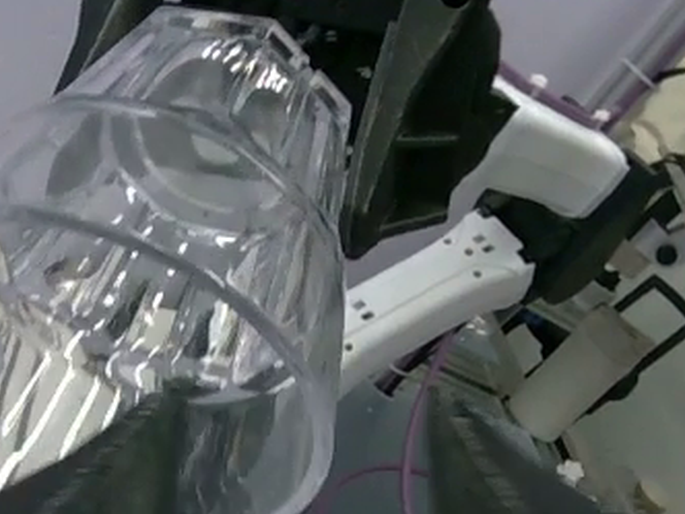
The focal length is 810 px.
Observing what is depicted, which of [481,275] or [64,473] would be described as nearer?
[64,473]

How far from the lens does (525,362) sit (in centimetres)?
128.3

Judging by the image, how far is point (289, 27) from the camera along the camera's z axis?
0.811 ft

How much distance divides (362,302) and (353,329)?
0.024m

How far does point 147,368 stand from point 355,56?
14.1 cm

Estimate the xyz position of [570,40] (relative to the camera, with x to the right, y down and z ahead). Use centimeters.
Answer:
(20.7, -19.6, 74.3)

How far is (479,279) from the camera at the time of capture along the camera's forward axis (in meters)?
0.552

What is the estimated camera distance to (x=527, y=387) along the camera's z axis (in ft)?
3.541

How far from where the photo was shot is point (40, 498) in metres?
0.096

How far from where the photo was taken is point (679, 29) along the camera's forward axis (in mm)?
732

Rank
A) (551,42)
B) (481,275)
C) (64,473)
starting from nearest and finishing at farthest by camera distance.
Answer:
1. (64,473)
2. (481,275)
3. (551,42)

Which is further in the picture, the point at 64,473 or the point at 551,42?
the point at 551,42

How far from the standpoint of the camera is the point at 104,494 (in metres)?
0.102

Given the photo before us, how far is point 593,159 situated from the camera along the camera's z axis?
0.511 m

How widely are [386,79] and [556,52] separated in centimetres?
59.6

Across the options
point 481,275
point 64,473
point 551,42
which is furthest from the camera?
point 551,42

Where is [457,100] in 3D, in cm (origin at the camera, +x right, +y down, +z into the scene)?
(3.3, -4.5, 23.7)

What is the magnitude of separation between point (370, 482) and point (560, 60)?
43.0 centimetres

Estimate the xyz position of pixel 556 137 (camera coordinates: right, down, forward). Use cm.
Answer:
(12.4, -6.9, 47.1)

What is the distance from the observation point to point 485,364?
44.81 inches

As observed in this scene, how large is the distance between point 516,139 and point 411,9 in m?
0.247

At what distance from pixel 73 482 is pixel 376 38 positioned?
0.181 meters
